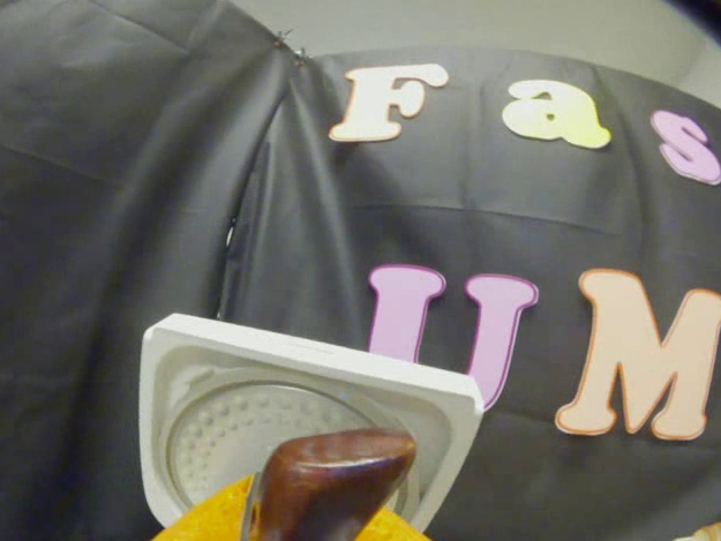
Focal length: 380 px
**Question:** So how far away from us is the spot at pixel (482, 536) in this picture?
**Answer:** 48.6 cm.

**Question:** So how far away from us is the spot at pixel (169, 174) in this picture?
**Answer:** 63.5 cm.

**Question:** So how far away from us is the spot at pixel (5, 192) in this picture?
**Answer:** 41.6 cm.

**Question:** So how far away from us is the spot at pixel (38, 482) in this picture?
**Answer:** 35.3 cm.

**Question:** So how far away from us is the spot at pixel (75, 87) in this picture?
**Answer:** 49.1 cm.

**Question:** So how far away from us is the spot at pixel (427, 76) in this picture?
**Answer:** 83.7 cm.

